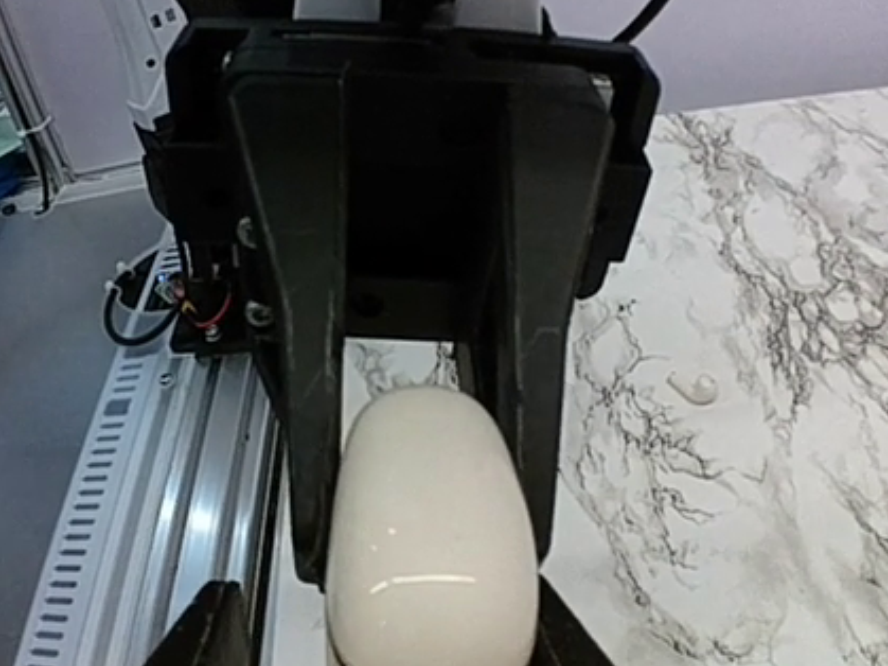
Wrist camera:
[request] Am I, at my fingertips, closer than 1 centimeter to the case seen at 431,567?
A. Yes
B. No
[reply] B
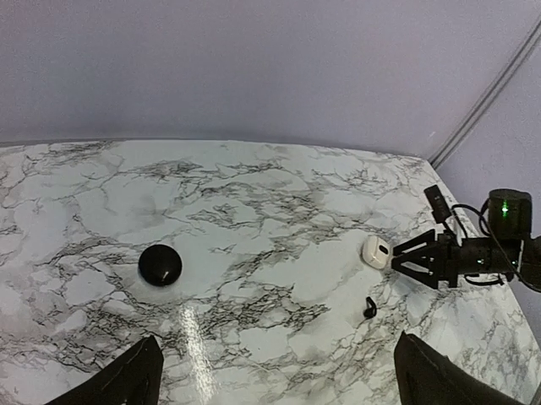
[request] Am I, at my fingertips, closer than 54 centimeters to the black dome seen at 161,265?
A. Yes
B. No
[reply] A
